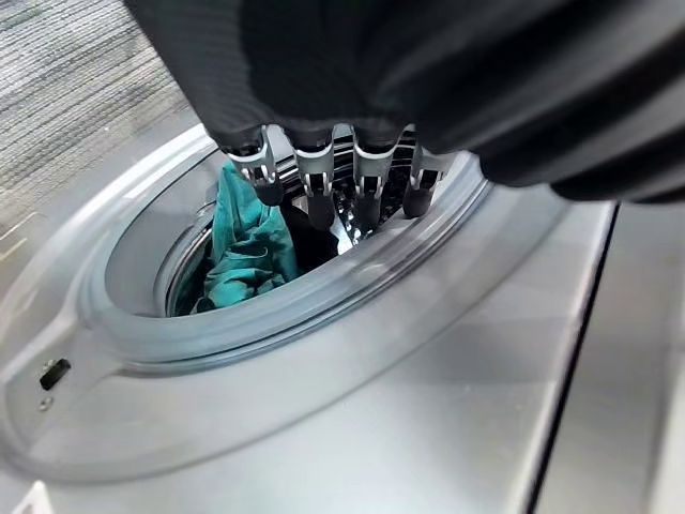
Operator: Which of the spot at pixel 370,297 and the spot at pixel 174,186 is the camera farther from?
Robot: The spot at pixel 174,186, by depth.
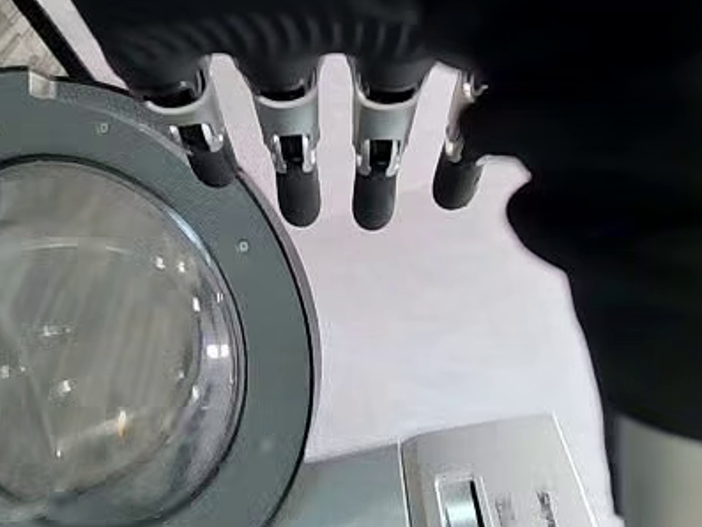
Operator: Which of the spot at pixel 129,455 and the spot at pixel 515,359 is the camera farther from?
Robot: The spot at pixel 515,359, by depth.
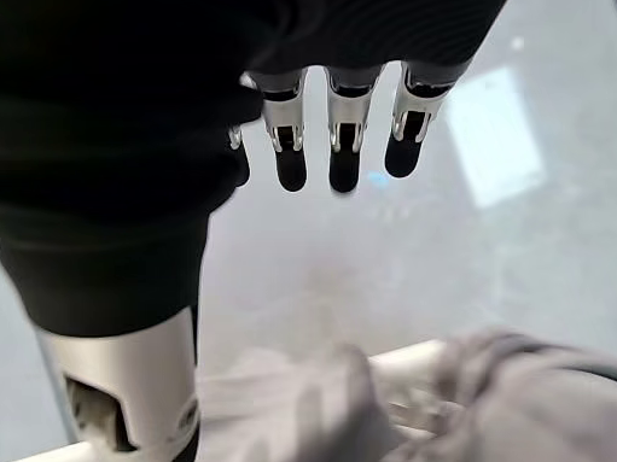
Operator: Which of the spot at pixel 380,455 and the spot at pixel 33,409 is the camera farther from?
Robot: The spot at pixel 33,409, by depth.
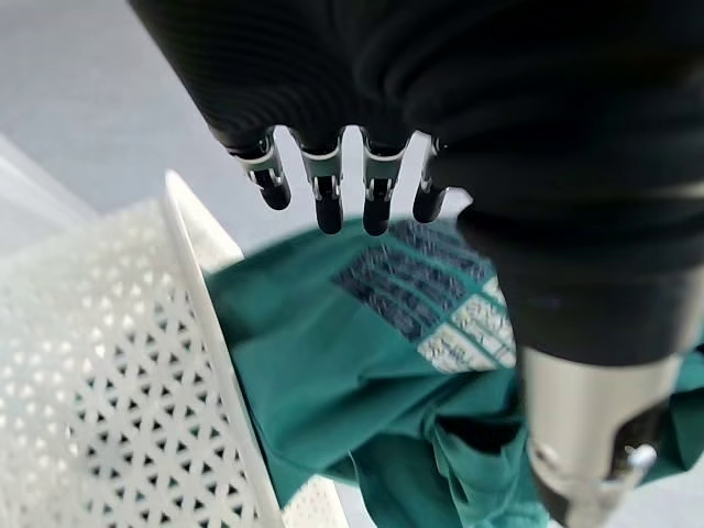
Operator: Which of the spot at pixel 83,276 and the spot at pixel 465,81 is the camera farther from?
Robot: The spot at pixel 83,276, by depth.
